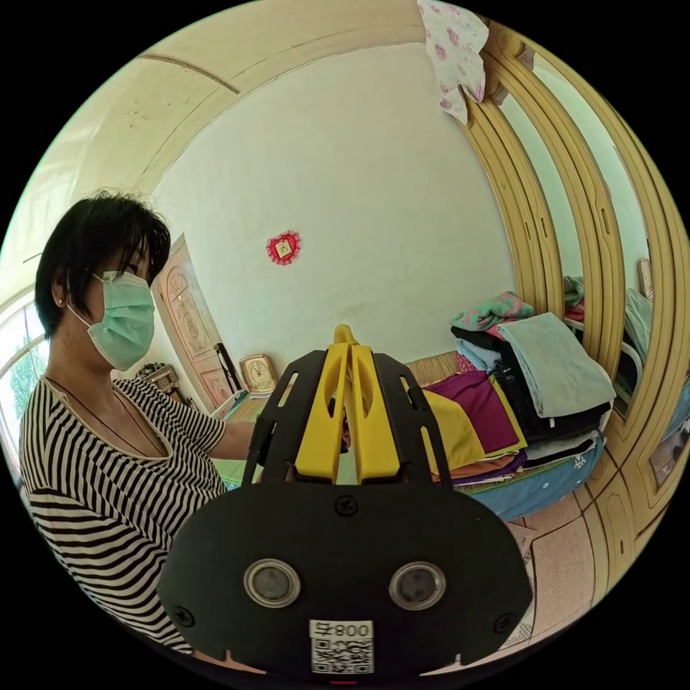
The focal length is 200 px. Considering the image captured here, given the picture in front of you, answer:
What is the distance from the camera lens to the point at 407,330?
120.6cm

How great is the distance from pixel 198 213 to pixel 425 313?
74.96 inches

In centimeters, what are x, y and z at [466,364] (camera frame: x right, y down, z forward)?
(56.0, 5.2, 87.7)

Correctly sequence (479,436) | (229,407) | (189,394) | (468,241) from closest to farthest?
(479,436) → (468,241) → (229,407) → (189,394)

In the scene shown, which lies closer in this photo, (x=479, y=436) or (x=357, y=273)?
(x=479, y=436)

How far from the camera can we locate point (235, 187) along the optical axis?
3.379ft

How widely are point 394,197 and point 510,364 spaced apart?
1013 mm

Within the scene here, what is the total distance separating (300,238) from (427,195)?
0.79 m

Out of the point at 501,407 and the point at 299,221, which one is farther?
the point at 299,221

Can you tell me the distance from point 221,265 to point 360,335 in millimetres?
1181

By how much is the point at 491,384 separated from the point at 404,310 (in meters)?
0.70

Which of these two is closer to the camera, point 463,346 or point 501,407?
point 501,407

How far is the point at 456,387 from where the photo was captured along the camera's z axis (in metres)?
0.61

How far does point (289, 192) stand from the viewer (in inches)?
39.56

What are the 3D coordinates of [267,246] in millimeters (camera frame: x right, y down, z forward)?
(-541, -695, 1171)

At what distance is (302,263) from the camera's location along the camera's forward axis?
1174 mm

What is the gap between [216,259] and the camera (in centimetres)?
127.4

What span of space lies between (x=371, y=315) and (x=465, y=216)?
816 mm

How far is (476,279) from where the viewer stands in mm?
1003

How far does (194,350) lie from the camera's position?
5.965ft

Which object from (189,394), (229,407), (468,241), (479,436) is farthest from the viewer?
(189,394)

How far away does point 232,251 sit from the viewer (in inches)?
48.34

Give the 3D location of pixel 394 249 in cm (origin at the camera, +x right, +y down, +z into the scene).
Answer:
(25.5, -58.1, 104.0)
